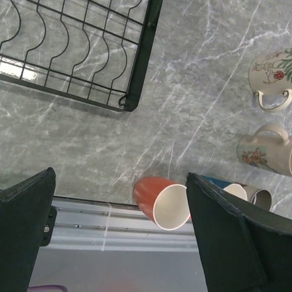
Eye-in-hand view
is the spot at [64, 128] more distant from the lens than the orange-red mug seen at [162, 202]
Nope
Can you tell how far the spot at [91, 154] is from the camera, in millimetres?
About 433 millimetres
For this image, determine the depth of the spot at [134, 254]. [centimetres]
About 50 centimetres
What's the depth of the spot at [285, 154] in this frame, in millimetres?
About 499 millimetres
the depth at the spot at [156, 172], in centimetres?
About 51 centimetres
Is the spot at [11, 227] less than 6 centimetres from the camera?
Nope
